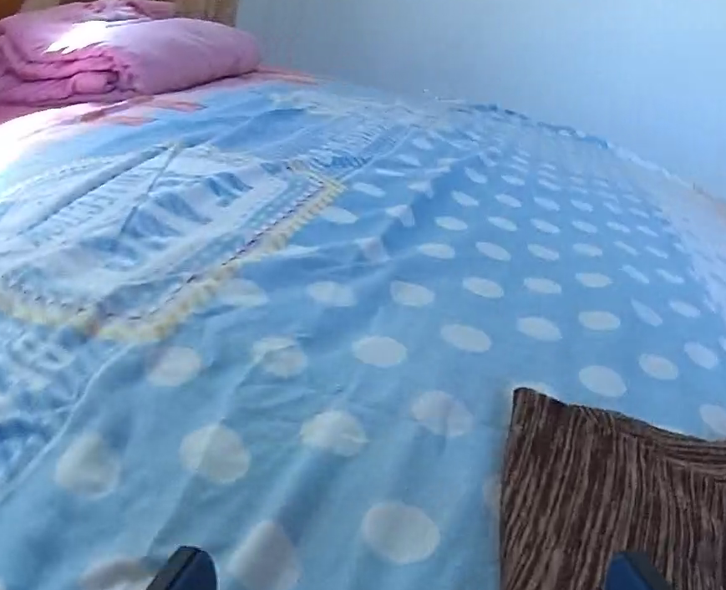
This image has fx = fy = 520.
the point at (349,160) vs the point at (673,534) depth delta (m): 0.377
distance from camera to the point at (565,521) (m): 0.182
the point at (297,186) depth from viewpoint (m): 0.458
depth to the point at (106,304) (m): 0.272
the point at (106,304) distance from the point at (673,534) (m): 0.317
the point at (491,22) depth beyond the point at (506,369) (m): 1.602
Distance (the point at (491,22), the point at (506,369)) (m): 2.050
